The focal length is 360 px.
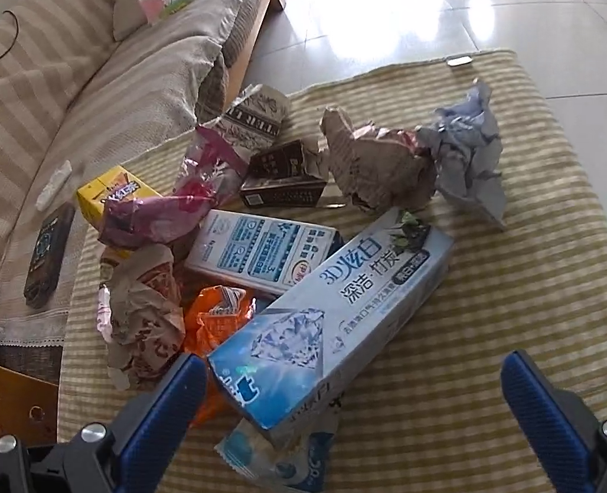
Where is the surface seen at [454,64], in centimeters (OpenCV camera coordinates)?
(14.5, -18.4, 30.7)

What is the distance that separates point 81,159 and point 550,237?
0.855 m

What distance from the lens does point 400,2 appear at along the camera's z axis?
3.988ft

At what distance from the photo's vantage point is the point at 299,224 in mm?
243

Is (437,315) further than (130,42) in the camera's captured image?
No

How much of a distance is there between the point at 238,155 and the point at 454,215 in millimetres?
195

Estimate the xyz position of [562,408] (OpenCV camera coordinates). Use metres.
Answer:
(0.061, 0.040, 0.065)

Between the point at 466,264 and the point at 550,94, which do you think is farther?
the point at 550,94

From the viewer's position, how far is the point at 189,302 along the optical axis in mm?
242

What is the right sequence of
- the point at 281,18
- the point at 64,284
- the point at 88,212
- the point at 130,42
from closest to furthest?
1. the point at 88,212
2. the point at 64,284
3. the point at 130,42
4. the point at 281,18

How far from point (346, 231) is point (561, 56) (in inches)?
42.64

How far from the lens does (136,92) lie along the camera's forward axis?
0.733m

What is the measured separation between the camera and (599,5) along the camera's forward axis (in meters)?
0.839

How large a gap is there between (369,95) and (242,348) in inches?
10.80

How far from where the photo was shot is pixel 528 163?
0.761 feet

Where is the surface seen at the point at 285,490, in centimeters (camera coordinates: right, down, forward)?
(-1.6, 14.4, 18.0)

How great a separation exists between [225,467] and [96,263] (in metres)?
0.284

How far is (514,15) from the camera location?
3.136ft

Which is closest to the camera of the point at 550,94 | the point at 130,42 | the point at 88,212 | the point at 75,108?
the point at 88,212

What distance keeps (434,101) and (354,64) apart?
0.924 meters

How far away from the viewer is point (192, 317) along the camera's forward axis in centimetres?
22.4

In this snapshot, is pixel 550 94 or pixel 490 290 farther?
pixel 550 94

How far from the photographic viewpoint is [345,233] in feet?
0.889
